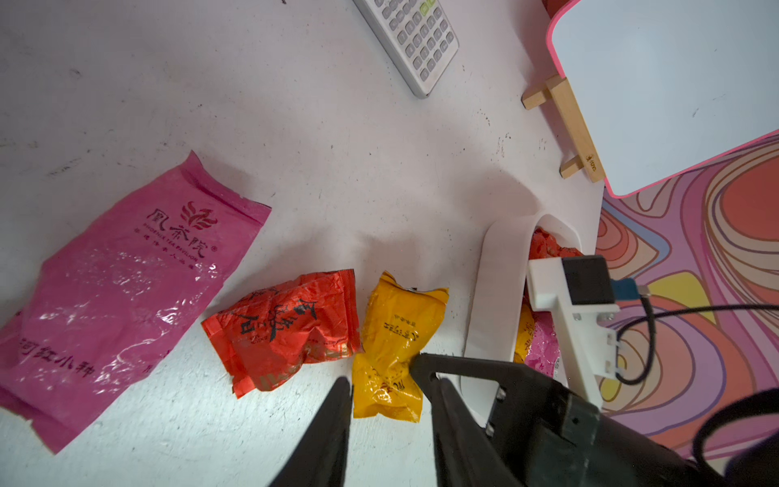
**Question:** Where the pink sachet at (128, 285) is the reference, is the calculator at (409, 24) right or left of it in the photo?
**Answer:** right

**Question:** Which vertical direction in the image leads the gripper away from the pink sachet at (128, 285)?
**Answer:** down

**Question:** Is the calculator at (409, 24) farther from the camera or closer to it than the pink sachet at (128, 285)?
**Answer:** farther

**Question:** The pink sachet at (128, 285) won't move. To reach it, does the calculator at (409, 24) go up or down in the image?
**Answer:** down

